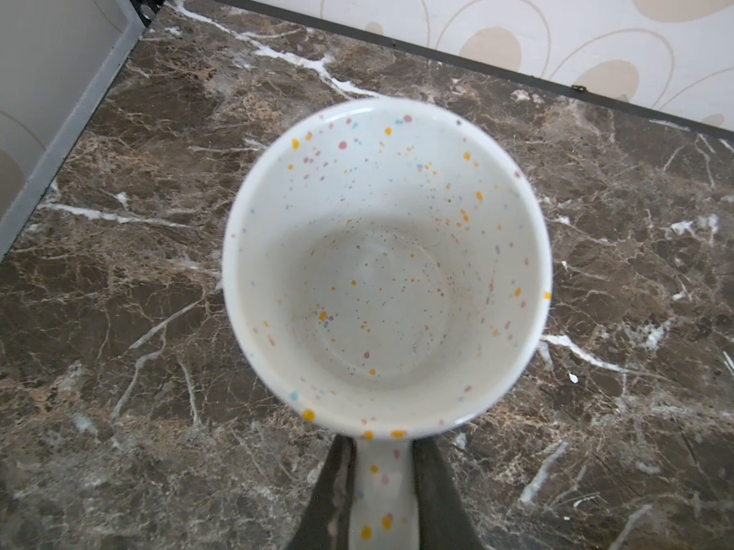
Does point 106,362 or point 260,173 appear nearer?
point 260,173

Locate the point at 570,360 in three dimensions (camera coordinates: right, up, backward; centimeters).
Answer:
(13.2, -5.2, -19.3)

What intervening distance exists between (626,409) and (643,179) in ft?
0.556

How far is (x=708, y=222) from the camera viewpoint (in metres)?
0.227

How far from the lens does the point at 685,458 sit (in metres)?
0.178

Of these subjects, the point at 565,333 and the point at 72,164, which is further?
the point at 72,164

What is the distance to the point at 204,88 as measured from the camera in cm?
24.3

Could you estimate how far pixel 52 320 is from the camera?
19.0 centimetres

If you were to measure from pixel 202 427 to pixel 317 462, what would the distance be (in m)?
0.067

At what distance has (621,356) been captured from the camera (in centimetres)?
19.5

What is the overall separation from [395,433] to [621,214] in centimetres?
25.7

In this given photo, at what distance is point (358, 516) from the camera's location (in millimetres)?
62

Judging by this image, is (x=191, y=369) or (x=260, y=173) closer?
(x=260, y=173)

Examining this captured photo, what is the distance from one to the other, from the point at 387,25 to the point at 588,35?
0.174 meters

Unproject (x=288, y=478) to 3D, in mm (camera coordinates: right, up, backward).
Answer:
(-42, -104, -170)

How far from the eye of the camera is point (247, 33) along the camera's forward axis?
261 millimetres

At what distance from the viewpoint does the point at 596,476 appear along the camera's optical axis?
6.86 inches
